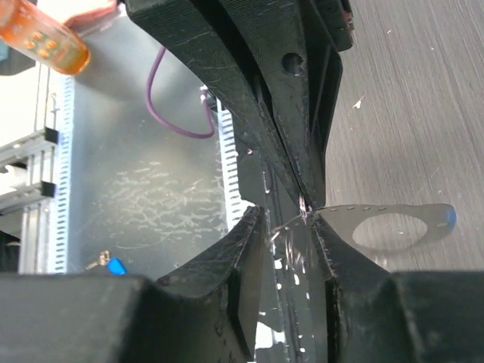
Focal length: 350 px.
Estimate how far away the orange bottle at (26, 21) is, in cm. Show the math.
Real size ≈ 8.3 cm
Opposite edges: (10, 45), (36, 8)
Size in the image = √((36 − 10)² + (45 − 8)²) = 45 px
Depth = focal length × real size / size in the image = 350 × 8.3 / 45 = 64.6 cm
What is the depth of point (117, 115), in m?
0.666
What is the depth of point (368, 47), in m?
0.517
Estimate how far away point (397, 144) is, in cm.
46.9
